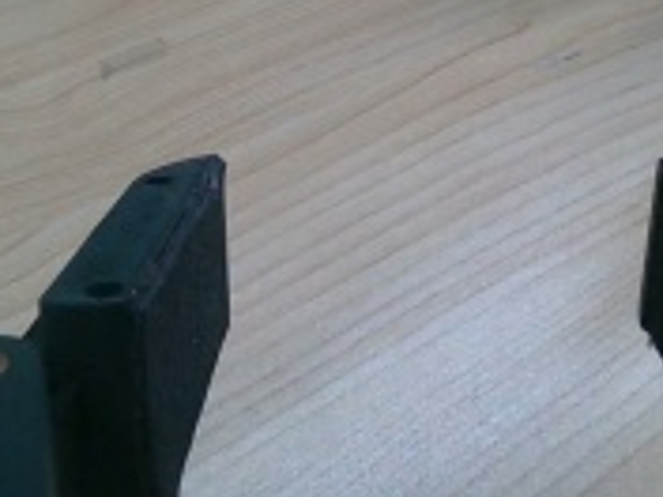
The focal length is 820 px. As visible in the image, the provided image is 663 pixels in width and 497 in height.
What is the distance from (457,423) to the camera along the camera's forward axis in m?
0.155

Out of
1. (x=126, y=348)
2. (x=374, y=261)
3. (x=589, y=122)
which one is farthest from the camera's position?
(x=589, y=122)

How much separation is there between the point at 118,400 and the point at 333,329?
10.0cm

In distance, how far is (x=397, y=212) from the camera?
0.638ft

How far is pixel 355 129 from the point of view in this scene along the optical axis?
0.217m

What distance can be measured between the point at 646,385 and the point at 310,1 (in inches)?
6.51

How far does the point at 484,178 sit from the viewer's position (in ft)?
0.663

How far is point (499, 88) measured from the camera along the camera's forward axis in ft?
0.746

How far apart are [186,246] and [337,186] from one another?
12.1cm

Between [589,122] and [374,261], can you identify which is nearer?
[374,261]

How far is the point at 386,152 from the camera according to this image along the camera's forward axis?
21.0 centimetres

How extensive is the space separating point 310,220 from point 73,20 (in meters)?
0.121

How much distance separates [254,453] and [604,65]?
0.154 meters

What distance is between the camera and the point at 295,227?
19.2 centimetres

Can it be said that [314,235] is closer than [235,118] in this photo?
Yes

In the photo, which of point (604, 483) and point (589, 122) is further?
point (589, 122)

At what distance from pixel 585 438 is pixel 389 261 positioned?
5.6cm

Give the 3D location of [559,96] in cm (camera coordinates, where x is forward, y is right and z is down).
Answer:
(22.5, 6.4, -4.3)

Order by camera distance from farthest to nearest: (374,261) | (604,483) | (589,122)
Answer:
(589,122), (374,261), (604,483)

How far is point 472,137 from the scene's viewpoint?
0.213 metres

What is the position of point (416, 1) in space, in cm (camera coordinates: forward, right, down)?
(26.3, 2.8, -8.1)

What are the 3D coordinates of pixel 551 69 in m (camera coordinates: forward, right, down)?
(0.234, 0.065, -0.052)

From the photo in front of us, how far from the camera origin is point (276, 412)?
0.520 ft
